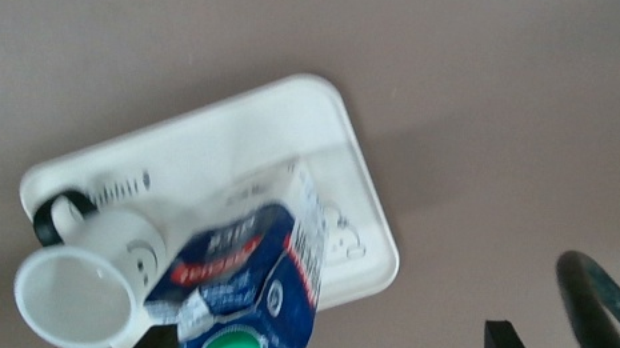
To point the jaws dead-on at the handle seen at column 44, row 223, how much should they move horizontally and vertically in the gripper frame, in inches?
Move 9.5 in to the left and 1.3 in down.

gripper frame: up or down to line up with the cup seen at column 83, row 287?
In the end effector's frame, the vertical direction toward the cup seen at column 83, row 287 is down.

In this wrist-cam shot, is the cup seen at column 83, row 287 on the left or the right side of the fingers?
My answer: left.

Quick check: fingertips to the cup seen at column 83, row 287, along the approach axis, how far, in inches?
10.4 in from the fingertips.

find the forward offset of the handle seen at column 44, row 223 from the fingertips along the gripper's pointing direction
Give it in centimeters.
About 24.2 cm.

